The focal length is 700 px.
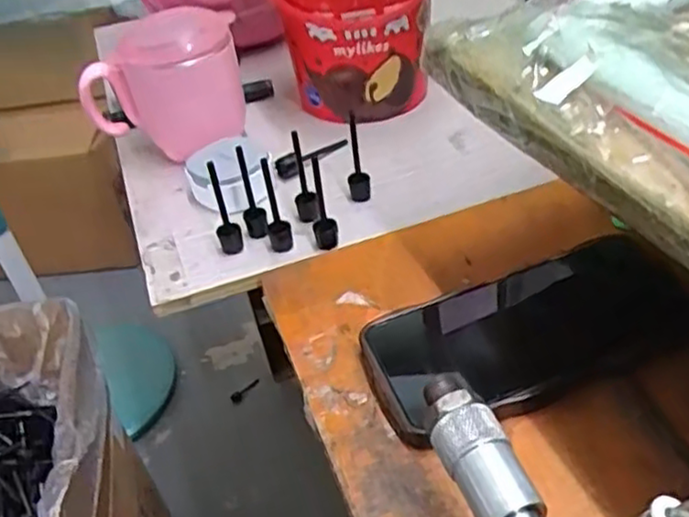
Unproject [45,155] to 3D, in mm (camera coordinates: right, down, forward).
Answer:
(-616, -213, 1492)

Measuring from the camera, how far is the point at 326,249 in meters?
0.438

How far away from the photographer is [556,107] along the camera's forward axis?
27.0cm

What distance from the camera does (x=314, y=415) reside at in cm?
34.3

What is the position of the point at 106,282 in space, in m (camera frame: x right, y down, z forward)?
(-0.542, 0.056, 1.645)

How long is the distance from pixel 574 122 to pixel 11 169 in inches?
60.41

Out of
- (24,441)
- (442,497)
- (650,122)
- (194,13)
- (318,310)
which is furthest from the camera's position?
(24,441)

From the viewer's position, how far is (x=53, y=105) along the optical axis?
4.905 feet

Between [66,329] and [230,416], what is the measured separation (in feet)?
1.619

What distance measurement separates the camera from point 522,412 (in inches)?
12.66

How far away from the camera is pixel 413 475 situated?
30.8 centimetres

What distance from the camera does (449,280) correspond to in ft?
1.302

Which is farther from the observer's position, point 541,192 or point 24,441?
point 24,441

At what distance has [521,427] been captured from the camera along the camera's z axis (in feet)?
1.045

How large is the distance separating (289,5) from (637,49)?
1.009ft

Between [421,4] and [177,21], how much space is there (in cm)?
17.2

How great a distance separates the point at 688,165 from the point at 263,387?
44.42 inches

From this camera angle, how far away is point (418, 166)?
0.505m

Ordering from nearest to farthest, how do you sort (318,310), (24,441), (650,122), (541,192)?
(650,122), (318,310), (541,192), (24,441)

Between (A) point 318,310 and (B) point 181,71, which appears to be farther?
(B) point 181,71

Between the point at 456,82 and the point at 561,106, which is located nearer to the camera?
the point at 561,106

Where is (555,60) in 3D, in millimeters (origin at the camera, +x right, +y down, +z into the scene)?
(86, -81, 282)

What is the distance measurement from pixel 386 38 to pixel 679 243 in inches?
13.20
